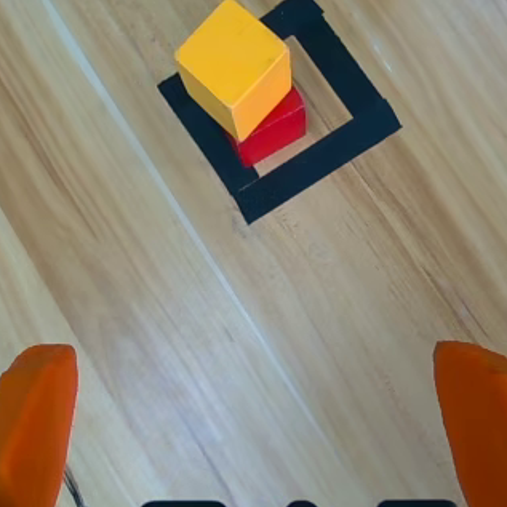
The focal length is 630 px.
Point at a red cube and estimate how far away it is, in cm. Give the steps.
Pixel: (283, 125)
Endpoints: (237, 153), (305, 106)
Span in the image = sqrt((305 - 237)^2 + (153 - 106)^2) = 83 px
Real span ≈ 4.2 cm
Distance from the camera = focal length * real span / span in the image = 630 * 4.2 / 83 = 31.9 cm
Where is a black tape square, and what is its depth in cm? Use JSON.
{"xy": [298, 19], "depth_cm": 36.4}
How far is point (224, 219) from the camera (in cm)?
36.1
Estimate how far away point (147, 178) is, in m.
0.368
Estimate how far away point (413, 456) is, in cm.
33.8
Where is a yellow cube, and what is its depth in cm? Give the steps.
Pixel: (234, 61)
Endpoints: (195, 31), (275, 104)
Span in the image = sqrt((275 - 195)^2 + (104 - 31)^2) = 108 px
Real span ≈ 5.1 cm
Distance from the camera = focal length * real span / span in the image = 630 * 5.1 / 108 = 29.8 cm
